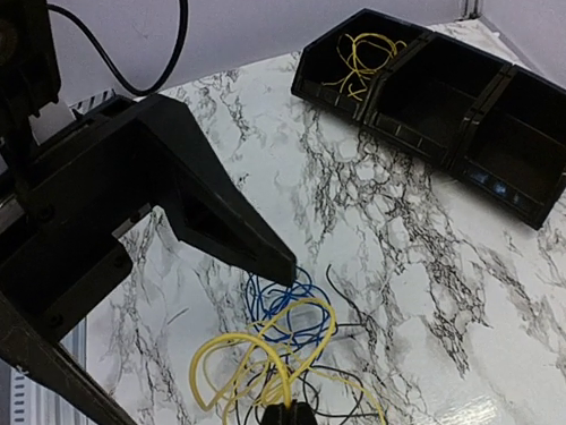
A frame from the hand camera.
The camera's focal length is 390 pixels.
Of the spot at <189, 202> and the spot at <500, 263>, which sits deeper in the scene?
the spot at <500, 263>

Of the spot at <536, 270> and the spot at <334, 151>, which sits deeper in the scene?
the spot at <334, 151>

Of the spot at <193, 110> and the spot at <486, 231>, which sits deeper in the scene?
the spot at <193, 110>

Depth to the spot at <62, 214>, please.
0.128 m

